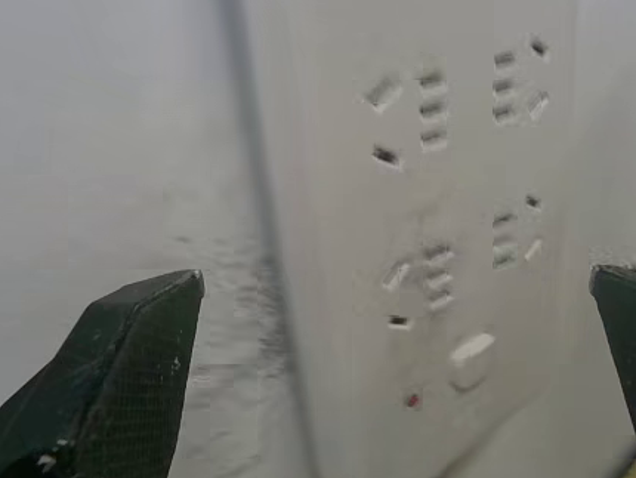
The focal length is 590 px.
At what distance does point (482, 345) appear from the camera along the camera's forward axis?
15.6 centimetres

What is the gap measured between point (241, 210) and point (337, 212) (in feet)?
0.07

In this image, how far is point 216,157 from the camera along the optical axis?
0.12m

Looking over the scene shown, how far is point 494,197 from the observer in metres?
0.14

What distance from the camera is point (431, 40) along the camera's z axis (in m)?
0.11

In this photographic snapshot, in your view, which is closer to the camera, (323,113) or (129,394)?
(129,394)

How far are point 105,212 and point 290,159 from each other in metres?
0.04

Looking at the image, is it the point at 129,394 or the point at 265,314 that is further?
the point at 265,314

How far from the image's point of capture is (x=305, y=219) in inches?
4.65

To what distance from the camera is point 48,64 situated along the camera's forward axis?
0.325 feet

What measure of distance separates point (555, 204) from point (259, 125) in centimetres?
8.6

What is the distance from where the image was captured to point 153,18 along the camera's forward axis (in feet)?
0.35

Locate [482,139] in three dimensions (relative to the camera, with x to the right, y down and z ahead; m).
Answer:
(0.038, -0.023, 0.131)

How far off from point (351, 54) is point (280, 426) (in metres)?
0.09

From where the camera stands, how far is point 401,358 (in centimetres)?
13.9

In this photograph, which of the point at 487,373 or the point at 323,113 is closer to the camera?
the point at 323,113

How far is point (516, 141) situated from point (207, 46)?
0.07 meters

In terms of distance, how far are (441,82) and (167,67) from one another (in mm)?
54

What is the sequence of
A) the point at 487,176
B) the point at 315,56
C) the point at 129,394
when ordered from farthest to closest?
the point at 487,176 > the point at 315,56 > the point at 129,394

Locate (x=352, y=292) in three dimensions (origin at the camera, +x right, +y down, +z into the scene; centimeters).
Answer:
(0.8, 1.1, 12.5)

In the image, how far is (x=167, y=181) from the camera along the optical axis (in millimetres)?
116

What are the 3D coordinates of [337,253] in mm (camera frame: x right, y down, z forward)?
(4, 3, 120)

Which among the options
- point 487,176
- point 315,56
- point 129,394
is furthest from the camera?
point 487,176
